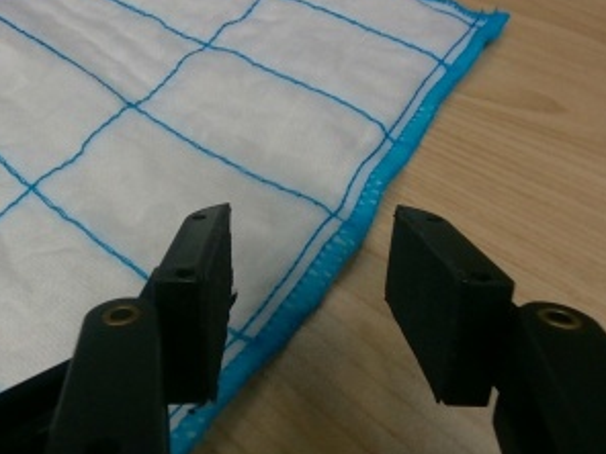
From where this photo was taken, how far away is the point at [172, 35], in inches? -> The camera sees the point at [172, 35] at a depth of 7 inches.
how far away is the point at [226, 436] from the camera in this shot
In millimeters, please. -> Relative to the camera, the point at [226, 436] sits at a depth of 109 millimeters.
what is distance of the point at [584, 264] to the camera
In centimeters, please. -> The distance between the lens and the point at [584, 264] is 14 centimeters.
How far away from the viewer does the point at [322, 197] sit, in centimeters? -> From the lens, the point at [322, 197] is about 15 centimeters away.
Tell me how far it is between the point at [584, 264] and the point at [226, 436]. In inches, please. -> Between the point at [584, 264] and the point at [226, 436], the distance is 5 inches.
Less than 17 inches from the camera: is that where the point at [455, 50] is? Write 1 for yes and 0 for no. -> 1
